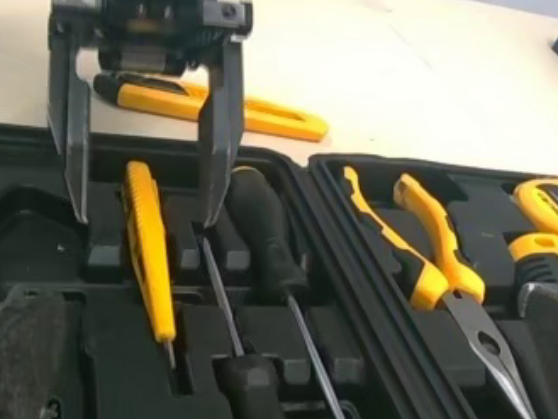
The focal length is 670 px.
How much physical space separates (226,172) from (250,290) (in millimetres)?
49

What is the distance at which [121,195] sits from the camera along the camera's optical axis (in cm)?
28.3

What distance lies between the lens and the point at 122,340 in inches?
8.57

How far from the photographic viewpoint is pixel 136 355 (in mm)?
214

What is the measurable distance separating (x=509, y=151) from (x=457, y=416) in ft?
1.04

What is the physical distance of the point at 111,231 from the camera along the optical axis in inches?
10.34

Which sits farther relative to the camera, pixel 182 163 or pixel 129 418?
pixel 182 163

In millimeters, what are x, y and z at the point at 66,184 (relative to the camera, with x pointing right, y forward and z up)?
(-84, 260, 10)

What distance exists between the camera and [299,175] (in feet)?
1.06

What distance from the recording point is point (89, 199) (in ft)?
0.90

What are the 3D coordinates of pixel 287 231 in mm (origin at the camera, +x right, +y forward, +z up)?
(3, 291, -10)

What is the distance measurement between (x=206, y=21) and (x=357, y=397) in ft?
0.48

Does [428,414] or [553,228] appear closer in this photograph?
[428,414]

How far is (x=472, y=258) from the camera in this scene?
0.31 metres

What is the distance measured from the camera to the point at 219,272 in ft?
0.88

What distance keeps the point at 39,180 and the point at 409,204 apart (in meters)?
0.18

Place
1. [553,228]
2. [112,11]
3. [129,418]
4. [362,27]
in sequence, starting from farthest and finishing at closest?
[362,27] → [553,228] → [112,11] → [129,418]

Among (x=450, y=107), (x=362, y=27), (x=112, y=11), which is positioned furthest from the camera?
(x=362, y=27)

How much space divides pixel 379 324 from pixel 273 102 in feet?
0.72

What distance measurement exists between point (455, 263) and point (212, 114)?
12.4 centimetres

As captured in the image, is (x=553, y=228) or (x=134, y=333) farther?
(x=553, y=228)

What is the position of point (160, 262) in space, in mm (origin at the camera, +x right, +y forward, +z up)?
(-44, 242, -19)

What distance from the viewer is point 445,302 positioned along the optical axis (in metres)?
0.28
